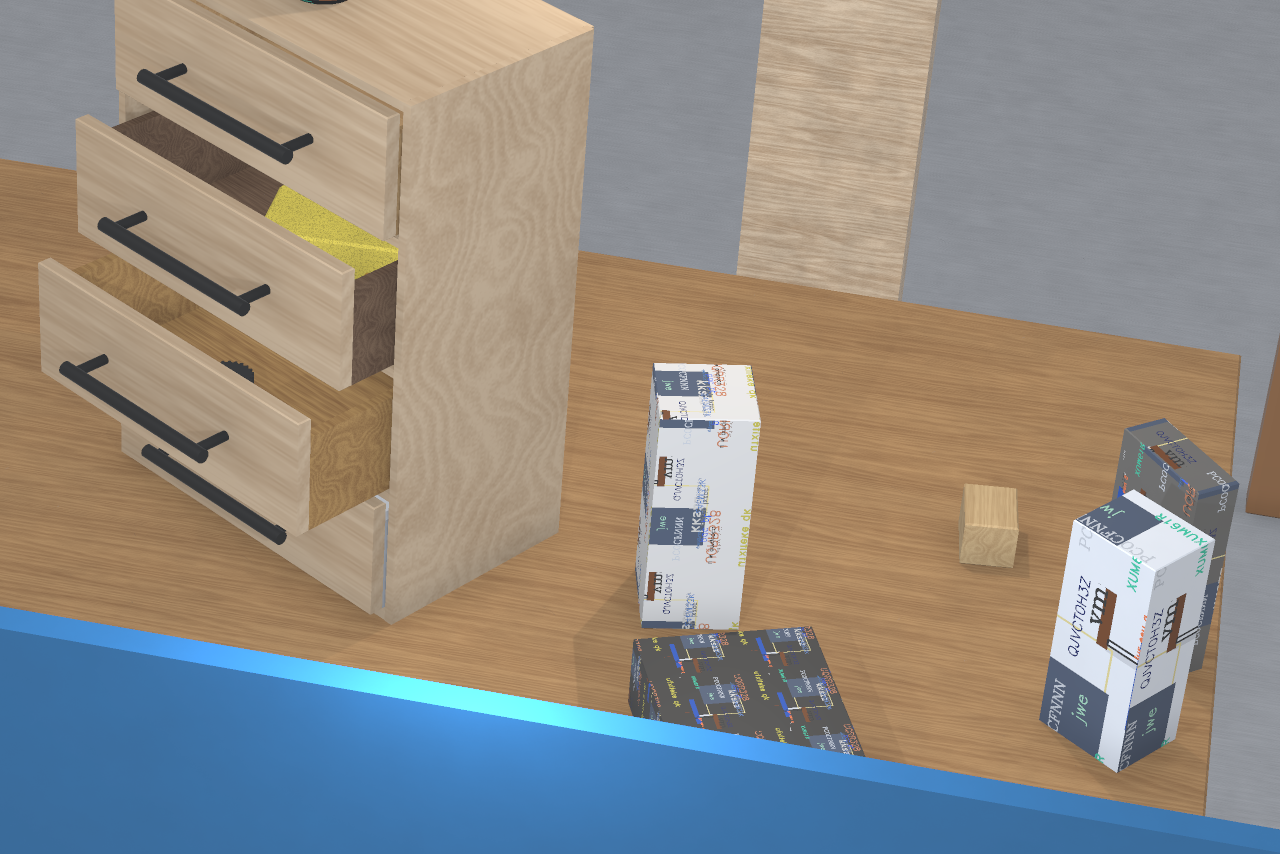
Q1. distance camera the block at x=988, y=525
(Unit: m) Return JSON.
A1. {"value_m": 2.66}

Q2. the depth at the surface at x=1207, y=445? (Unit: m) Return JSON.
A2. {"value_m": 2.85}

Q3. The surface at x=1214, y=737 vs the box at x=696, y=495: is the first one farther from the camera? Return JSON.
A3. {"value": true}

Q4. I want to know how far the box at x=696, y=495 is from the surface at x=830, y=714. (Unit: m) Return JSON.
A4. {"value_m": 0.20}

